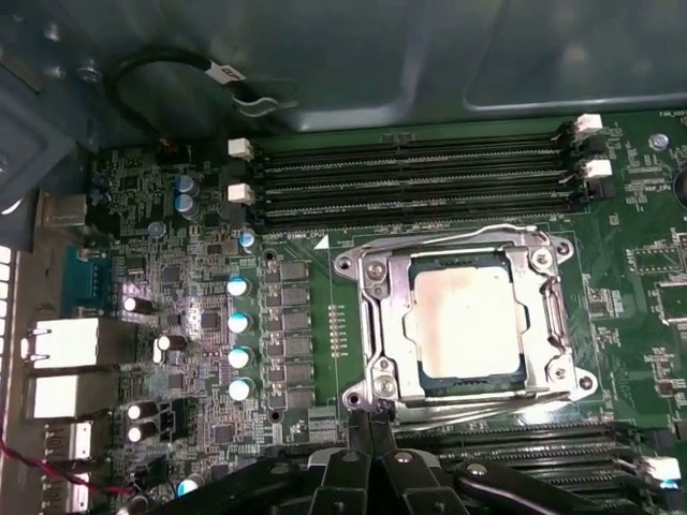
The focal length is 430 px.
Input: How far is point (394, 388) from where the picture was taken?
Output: roughly 169 mm
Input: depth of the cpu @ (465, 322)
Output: roughly 171 mm
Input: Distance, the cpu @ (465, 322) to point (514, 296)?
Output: roughly 24 mm
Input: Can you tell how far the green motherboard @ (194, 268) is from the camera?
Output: roughly 186 mm
